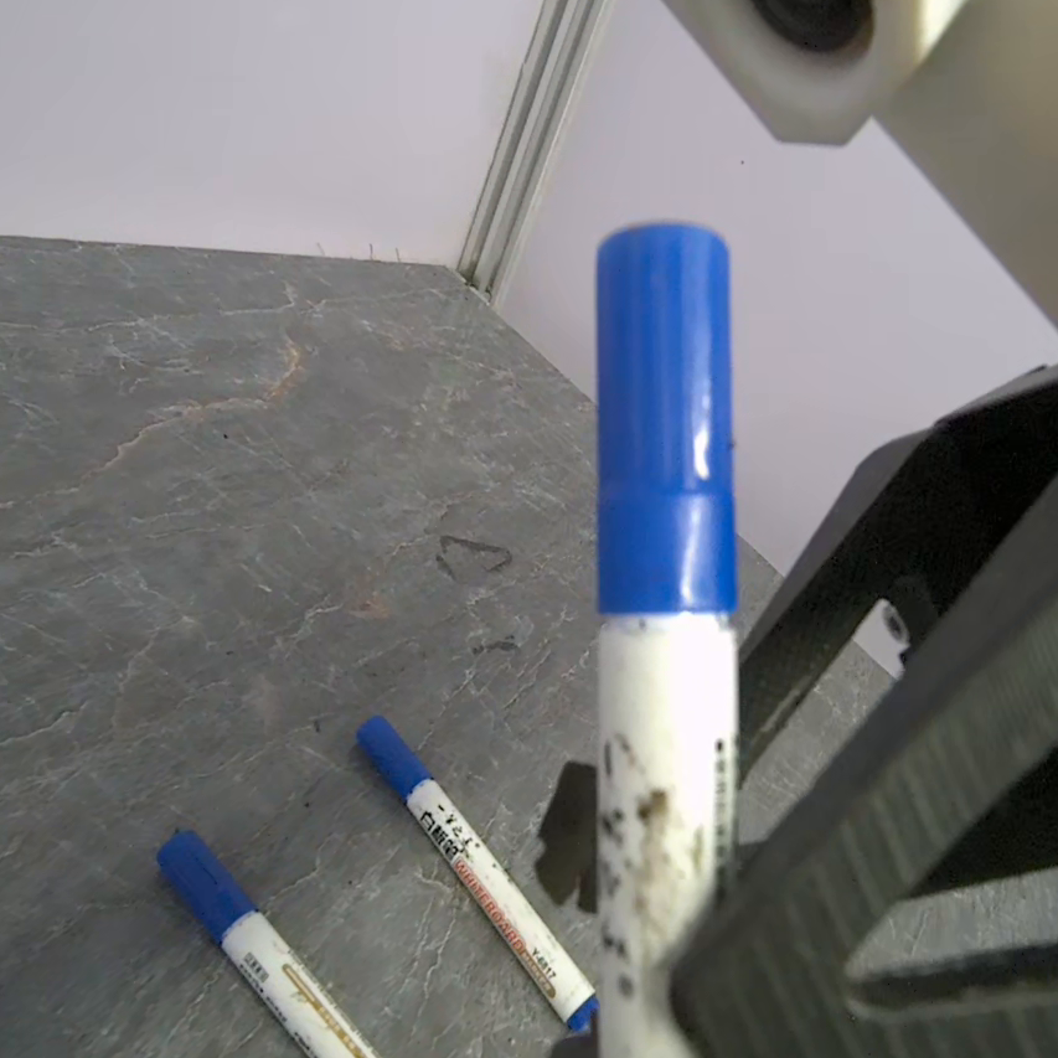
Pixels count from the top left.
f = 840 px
Query: Measuring horizontal pixel position from the image's left edge, is the blue pen cap at (667, 510) farther from that edge than the glossy blue cap at (402, 768)?
Result: yes
Query: If you stuck a marker halfway between the blue pen cap at (667, 510) and the glossy blue cap at (402, 768), which side of the marker would the blue pen cap at (667, 510) be on, left or right?
Result: right
